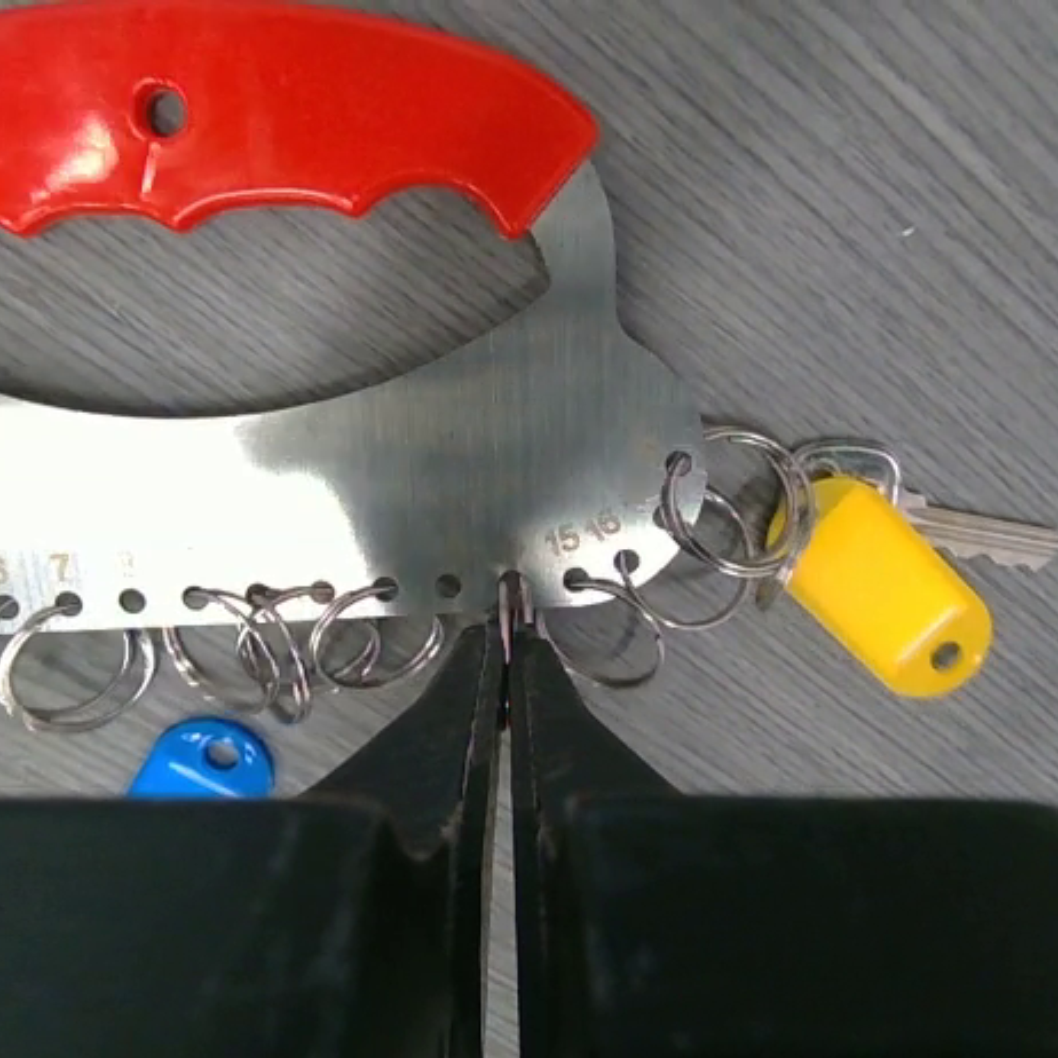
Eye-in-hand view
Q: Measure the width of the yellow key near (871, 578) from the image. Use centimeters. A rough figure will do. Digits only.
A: 2
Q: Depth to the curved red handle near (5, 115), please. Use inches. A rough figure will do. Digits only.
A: 5
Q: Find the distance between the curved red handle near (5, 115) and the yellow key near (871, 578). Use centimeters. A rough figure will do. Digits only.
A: 14
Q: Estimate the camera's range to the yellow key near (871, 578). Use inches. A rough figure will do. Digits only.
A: 6
